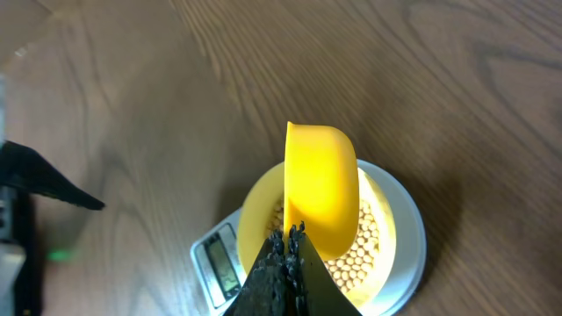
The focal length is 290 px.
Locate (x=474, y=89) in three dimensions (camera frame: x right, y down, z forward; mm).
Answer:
(199, -68, 286)

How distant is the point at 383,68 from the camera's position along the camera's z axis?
0.33 meters

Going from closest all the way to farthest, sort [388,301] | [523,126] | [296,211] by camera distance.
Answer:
[296,211]
[388,301]
[523,126]

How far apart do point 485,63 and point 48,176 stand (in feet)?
1.33

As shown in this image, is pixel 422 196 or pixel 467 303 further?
pixel 422 196

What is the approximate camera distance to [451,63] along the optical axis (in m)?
0.30

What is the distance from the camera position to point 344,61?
35.3 cm

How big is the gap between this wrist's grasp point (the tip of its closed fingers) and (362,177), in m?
0.13

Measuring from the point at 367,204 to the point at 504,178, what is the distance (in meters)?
0.13

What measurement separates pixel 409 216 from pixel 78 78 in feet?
2.10

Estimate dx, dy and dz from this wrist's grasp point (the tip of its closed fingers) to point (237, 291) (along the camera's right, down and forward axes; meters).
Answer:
(-0.040, 0.098, 0.183)

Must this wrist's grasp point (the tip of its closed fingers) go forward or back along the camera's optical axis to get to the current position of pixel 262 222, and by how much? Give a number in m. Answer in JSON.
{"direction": "forward", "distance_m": 0.158}

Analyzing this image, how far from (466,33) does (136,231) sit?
1.521 feet

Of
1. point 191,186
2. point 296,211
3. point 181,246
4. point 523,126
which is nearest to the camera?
point 296,211

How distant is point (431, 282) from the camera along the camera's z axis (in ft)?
0.79

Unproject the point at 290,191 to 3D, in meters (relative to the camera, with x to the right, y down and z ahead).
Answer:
(0.005, 0.013, 0.109)

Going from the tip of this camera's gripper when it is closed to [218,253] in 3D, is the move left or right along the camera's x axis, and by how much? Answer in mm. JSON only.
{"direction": "left", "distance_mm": 63}

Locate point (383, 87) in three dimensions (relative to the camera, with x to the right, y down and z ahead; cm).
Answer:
(11.9, -7.8, 32.2)

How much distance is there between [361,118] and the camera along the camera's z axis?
318mm

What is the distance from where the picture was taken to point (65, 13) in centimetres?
69.1

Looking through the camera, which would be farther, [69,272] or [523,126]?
[69,272]

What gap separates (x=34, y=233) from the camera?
1.476 ft

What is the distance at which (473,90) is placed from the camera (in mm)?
285

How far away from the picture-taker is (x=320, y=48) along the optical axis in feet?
1.23

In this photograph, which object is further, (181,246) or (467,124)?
(181,246)

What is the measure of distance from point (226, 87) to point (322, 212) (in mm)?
336

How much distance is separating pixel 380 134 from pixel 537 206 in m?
0.14
